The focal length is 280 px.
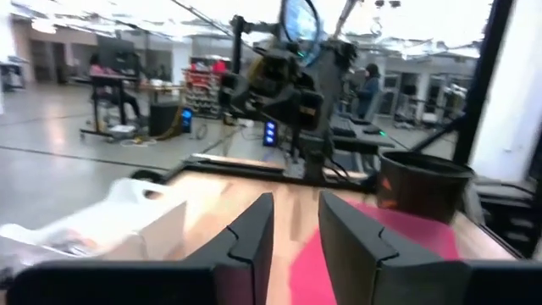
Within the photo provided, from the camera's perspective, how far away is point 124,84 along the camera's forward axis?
12.670ft

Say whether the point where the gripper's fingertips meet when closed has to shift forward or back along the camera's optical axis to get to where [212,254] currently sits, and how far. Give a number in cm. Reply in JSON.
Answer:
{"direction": "back", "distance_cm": 4.9}

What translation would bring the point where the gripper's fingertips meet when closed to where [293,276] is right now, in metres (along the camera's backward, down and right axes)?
(-0.187, 0.113, 0.011)

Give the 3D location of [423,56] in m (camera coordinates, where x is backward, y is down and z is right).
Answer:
(-4.411, -1.598, 2.435)

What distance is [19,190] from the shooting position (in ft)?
7.59

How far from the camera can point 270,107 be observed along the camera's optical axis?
1.365 ft

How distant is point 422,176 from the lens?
49.5cm

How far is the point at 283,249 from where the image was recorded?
1.493 ft

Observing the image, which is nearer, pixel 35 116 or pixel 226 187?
pixel 226 187

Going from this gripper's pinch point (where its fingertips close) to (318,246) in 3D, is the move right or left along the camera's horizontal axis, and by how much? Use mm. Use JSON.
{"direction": "right", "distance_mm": 48}

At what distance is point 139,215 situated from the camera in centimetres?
47.6

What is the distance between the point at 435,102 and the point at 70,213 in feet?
16.86

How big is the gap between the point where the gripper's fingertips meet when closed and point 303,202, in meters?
0.55

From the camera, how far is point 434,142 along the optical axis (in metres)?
0.69

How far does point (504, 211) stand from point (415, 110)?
4452mm

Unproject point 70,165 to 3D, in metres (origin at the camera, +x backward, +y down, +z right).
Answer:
(-2.966, 0.116, -2.214)

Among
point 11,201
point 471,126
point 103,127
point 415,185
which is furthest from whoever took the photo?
point 103,127

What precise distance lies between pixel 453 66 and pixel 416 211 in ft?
16.32

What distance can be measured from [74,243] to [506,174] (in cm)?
464.1

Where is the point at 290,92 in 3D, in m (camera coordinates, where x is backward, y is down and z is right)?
(-0.439, -0.099, 0.026)

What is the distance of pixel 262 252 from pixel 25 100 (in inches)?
277.88

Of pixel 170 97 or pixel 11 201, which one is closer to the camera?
pixel 11 201

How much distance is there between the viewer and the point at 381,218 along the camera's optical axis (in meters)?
0.49

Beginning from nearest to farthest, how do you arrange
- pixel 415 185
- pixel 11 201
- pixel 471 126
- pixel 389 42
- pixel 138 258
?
1. pixel 138 258
2. pixel 415 185
3. pixel 471 126
4. pixel 11 201
5. pixel 389 42

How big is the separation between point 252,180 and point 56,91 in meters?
6.74

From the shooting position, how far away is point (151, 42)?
4994mm

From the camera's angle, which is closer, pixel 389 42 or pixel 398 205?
pixel 398 205
